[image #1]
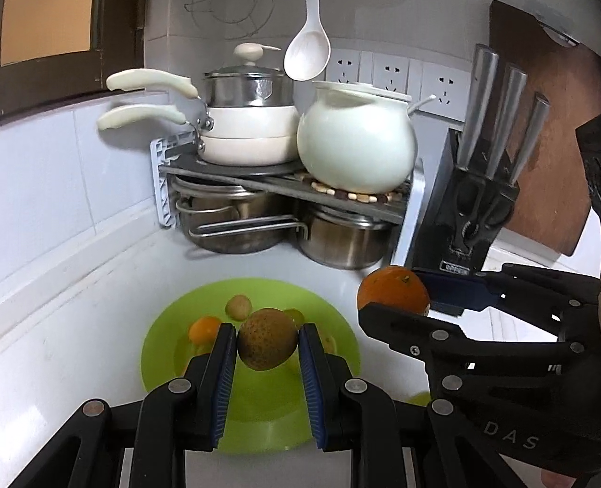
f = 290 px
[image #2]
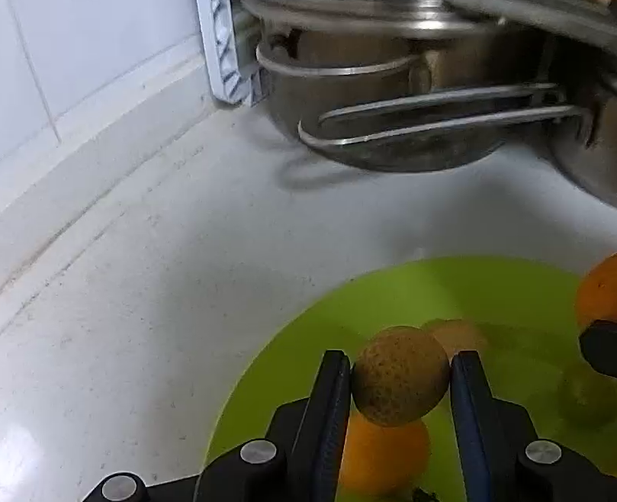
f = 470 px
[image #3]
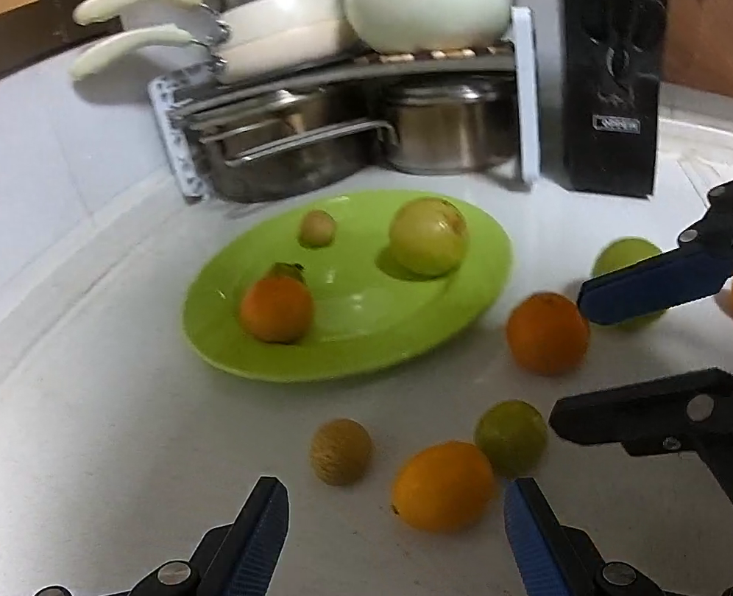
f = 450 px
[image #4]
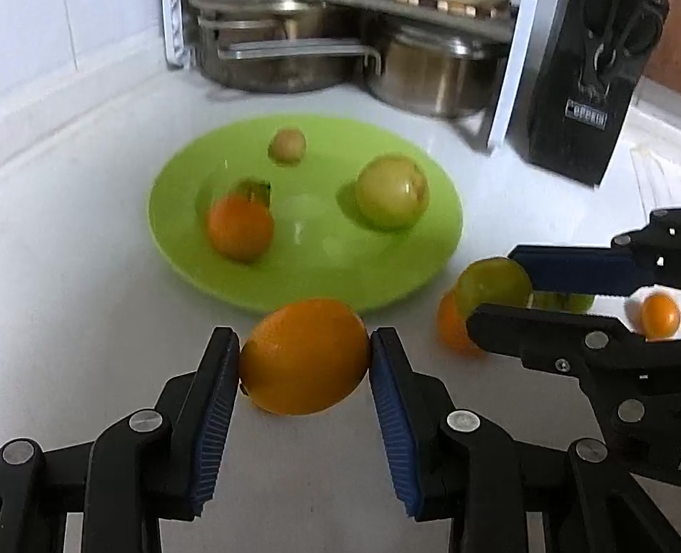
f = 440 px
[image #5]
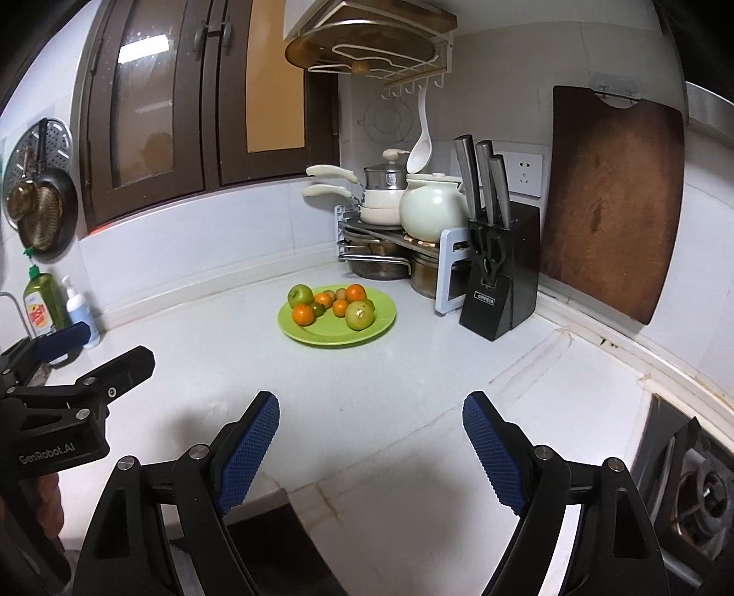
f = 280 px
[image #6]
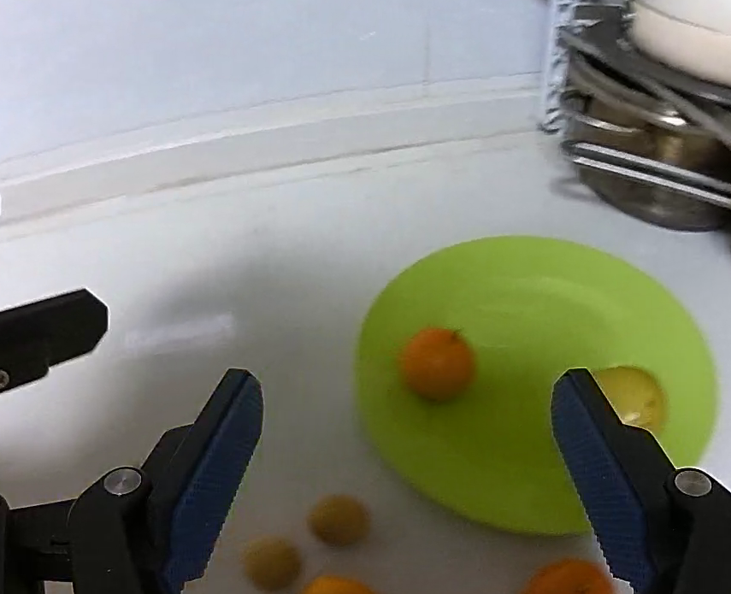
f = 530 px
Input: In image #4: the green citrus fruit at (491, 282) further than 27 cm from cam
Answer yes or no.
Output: No.
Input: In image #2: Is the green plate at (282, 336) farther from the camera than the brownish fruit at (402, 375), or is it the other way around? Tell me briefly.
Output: the green plate
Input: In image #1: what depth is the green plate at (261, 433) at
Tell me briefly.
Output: 19.7 cm, roughly.
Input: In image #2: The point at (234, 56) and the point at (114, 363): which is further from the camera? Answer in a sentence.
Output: The point at (234, 56) is more distant.
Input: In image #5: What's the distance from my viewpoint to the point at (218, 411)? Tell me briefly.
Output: 32.7 cm, roughly.
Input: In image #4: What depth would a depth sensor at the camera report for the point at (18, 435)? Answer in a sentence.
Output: The camera is 17.3 cm from the point at (18, 435).
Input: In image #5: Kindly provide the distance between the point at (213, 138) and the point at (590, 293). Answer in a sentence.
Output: The distance is about 91.9 cm.
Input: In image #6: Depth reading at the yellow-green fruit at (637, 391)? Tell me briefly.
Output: About 23.1 cm from the camera.
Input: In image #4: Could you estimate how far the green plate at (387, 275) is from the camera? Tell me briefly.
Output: Close to 26.1 cm.
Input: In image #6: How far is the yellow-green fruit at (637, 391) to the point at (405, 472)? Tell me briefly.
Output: Roughly 11.9 cm in a straight line.
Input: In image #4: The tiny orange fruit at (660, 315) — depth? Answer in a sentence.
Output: Its depth is about 24.2 cm.
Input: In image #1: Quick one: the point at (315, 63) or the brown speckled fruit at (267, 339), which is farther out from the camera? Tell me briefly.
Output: Probably the point at (315, 63).
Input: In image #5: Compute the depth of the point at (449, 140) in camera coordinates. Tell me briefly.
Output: Somewhere near 59.0 cm.
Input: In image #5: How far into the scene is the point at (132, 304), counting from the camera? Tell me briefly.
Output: Approximately 52.3 cm.
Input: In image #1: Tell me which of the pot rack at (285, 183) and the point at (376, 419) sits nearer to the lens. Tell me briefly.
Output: The point at (376, 419), I think.
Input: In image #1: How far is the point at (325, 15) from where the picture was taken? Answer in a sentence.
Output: I'd say 40.1 cm.
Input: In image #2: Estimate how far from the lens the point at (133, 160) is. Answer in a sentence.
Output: It's 31.2 cm away.
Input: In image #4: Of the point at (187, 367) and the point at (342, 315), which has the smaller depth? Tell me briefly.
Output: the point at (342, 315)
